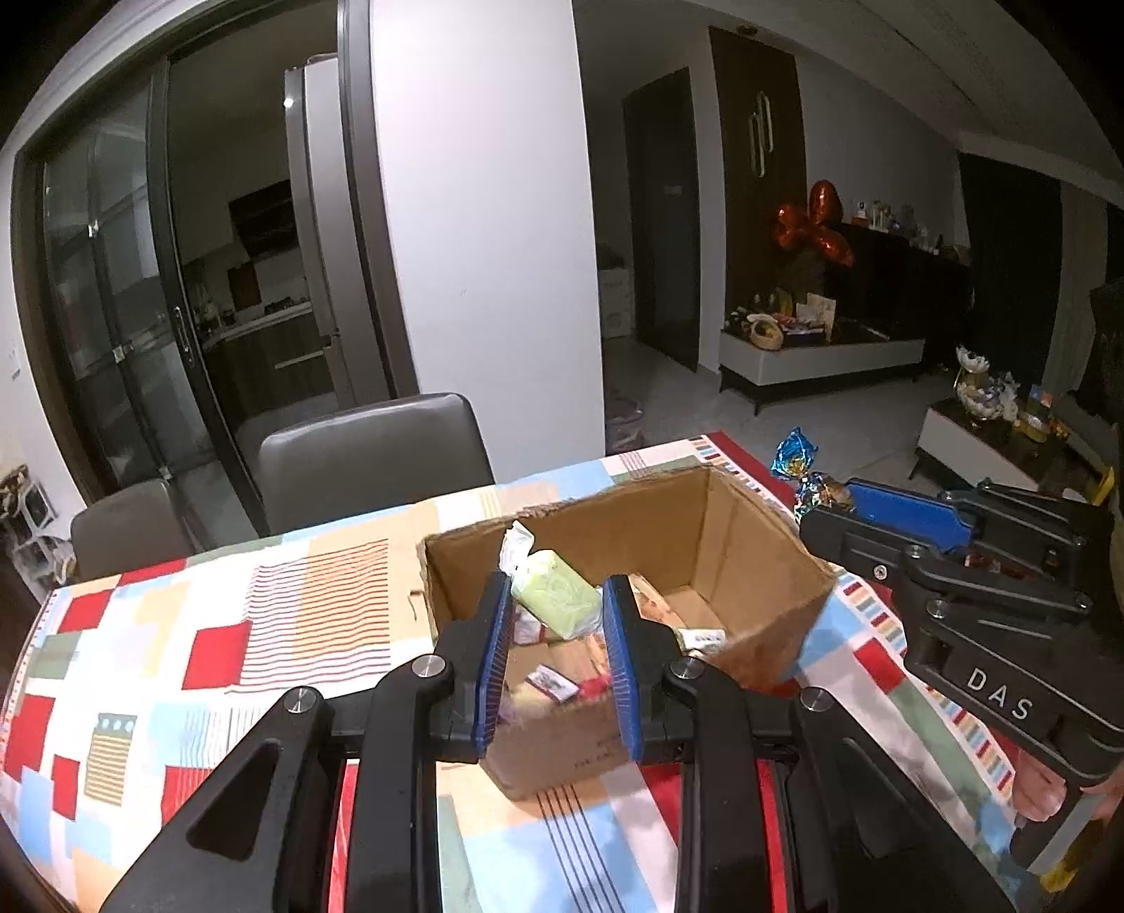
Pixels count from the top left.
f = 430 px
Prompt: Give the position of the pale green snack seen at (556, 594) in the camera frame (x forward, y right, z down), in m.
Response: (0.115, 0.000, 0.032)

